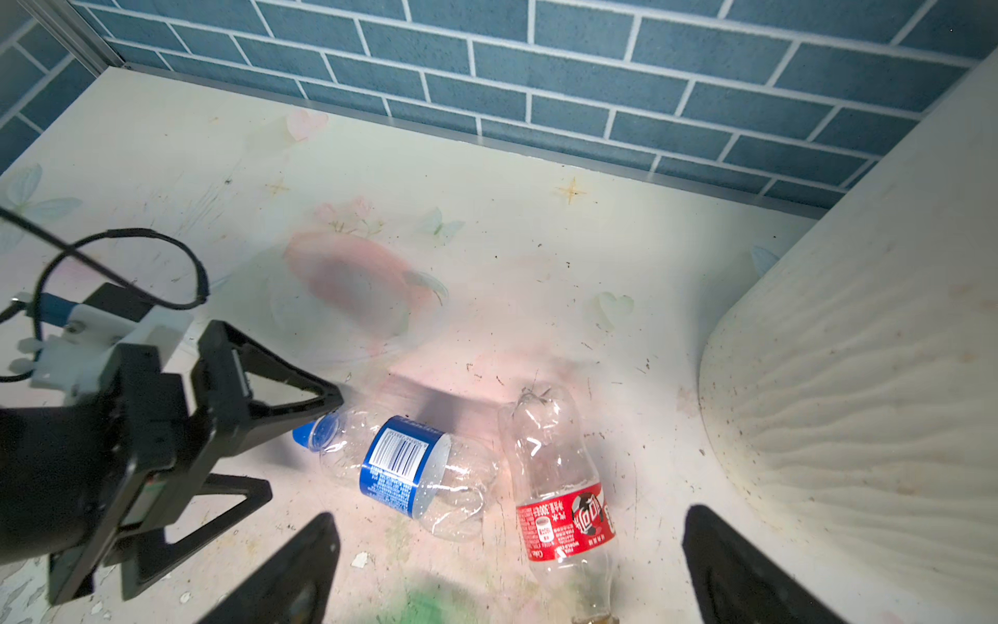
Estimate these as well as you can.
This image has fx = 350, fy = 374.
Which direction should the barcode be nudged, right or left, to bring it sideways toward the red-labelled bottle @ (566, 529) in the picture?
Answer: Right
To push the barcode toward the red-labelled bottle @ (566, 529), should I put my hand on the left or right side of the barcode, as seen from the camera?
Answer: Left
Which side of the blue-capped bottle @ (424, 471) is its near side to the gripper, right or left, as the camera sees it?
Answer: Right
